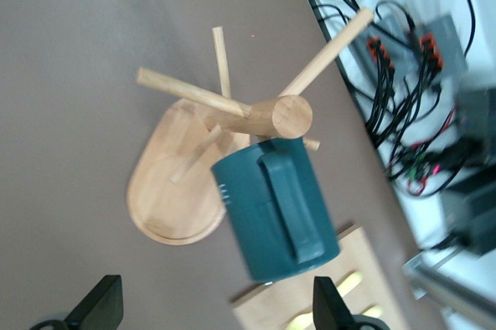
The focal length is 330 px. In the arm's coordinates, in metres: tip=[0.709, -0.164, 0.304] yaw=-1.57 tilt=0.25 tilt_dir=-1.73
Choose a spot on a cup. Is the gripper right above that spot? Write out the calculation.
Cup: pixel (275, 208)
Spot straight below the gripper: (177, 192)
Offset right in the image ≈ 0.051 m
Offset up in the image ≈ 0.030 m, after correcting for the viewing angle (in raw pixels, the point is below the landing spot)
Image right, in the arm's axes = (cos(yaw), sin(yaw)) = (cos(-1.57), sin(-1.57)) = (0.001, -1.000)
Image up, in the arm's axes = (-sin(yaw), cos(yaw)) = (1.000, 0.001)
Move = offset right × image right + offset up × image up = 0.051 × (0.001, -1.000) + 0.030 × (1.000, 0.001) = (0.030, -0.051) m
Target = tip + move = (0.709, -0.164) + (0.030, -0.051) = (0.739, -0.215) m
Distance to move = √(0.030² + (-0.051)²) = 0.059 m
Lined up (within 0.02 m)? 0.059 ≥ 0.02, so no
